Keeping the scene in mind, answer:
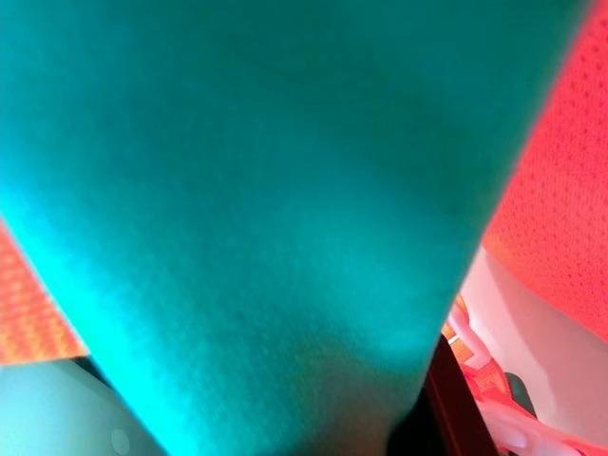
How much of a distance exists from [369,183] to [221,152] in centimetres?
1.6

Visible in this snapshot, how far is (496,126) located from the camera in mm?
42

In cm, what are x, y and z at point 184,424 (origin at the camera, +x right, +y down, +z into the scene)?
(-1.5, 2.5, 4.7)

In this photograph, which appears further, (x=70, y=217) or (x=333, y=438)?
(x=333, y=438)

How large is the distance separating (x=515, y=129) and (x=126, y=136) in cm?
4.2

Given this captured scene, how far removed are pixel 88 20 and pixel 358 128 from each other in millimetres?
25

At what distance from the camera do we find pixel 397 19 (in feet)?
0.109

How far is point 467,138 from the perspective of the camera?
1.59 inches

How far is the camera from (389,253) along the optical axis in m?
0.050

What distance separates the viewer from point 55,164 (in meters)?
0.030

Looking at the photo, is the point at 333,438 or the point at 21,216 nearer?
the point at 21,216

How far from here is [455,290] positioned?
62 millimetres

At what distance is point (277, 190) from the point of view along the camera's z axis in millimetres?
41

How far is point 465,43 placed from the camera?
36 millimetres

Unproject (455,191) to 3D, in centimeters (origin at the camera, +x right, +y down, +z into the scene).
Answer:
(1.9, -0.4, 4.5)

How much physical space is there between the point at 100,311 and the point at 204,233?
1.3 centimetres

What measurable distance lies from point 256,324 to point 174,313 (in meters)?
0.010

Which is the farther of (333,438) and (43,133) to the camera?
(333,438)

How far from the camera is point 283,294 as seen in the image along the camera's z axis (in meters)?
0.046

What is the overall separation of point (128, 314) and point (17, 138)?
0.063 ft

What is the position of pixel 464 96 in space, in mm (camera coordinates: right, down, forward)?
(17, -14, 38)
